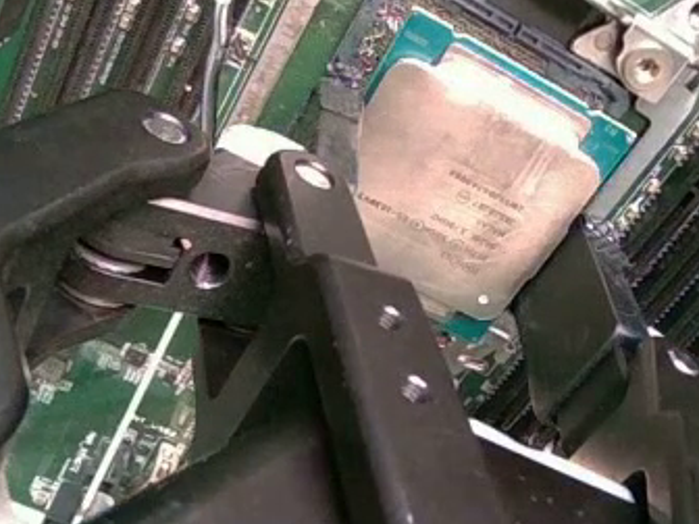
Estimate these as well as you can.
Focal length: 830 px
<question>quick q: the spot at pixel (323, 53) under 3in from the cam? Answer yes or no.</question>
<answer>no</answer>
<question>Please tell me the depth of the spot at pixel (283, 61) as seen from the camera. Reply in plain English.</question>
<answer>Looks like 6.1in.</answer>
<question>What distance separates the spot at pixel (75, 125) from the camera? Reply in plain English.</question>
<answer>3.8in, roughly.</answer>
<question>From the camera, how far is the spot at pixel (462, 350)? Reply in plain English.</question>
<answer>Looks like 7.2in.</answer>
